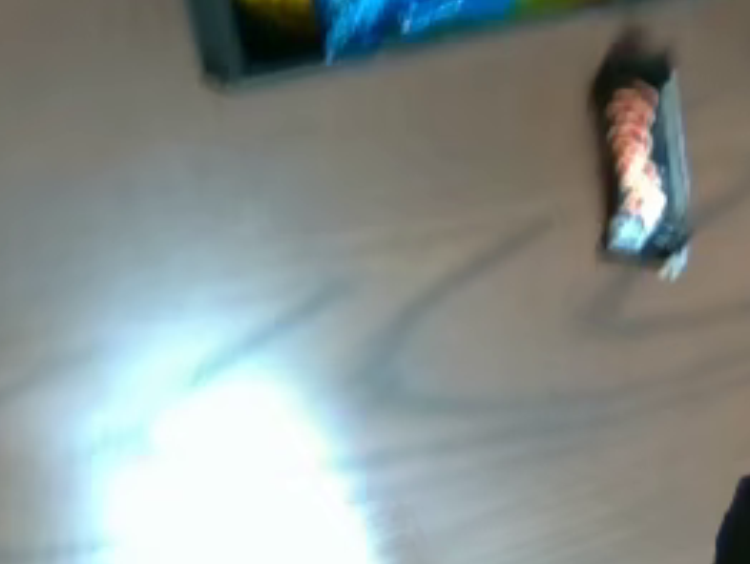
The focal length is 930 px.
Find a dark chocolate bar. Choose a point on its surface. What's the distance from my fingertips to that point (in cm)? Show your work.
Where the fingertips would meet: at (271, 522), depth ~ 9.5 cm
Dark chocolate bar: at (634, 87), depth ~ 34.4 cm
Ahead = object depth - fingertip depth = 34.4 - 9.5 = 24.9 cm
Right of the fingertips ~ 13.2 cm
Down from the fingertips ~ -7.3 cm
Straight-line distance = sqrt(ahead**2 + right**2 + down**2) = sqrt(24.9**2 + 13.2**2 + (-7.3)**2) = 29.1 cm
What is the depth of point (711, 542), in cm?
40.2
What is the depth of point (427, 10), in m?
0.26
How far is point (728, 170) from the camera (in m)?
0.38
